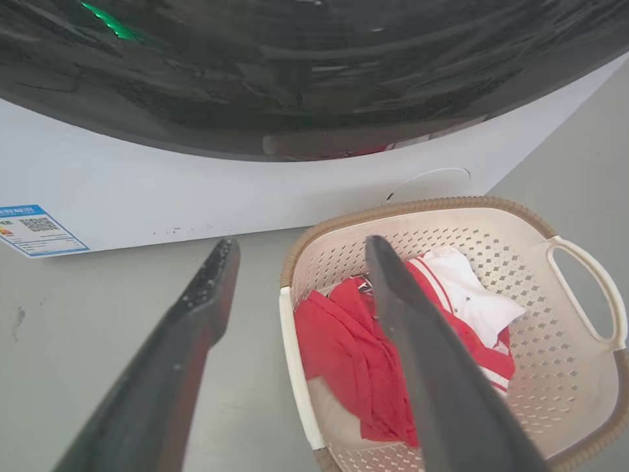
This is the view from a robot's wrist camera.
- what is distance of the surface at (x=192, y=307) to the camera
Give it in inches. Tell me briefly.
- About 3.0 in.
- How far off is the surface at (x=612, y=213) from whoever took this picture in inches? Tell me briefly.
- Close to 21.9 in.
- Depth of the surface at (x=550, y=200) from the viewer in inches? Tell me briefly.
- About 22.0 in from the camera.
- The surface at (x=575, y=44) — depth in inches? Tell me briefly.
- Close to 7.4 in.
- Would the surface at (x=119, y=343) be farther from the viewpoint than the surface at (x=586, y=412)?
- yes
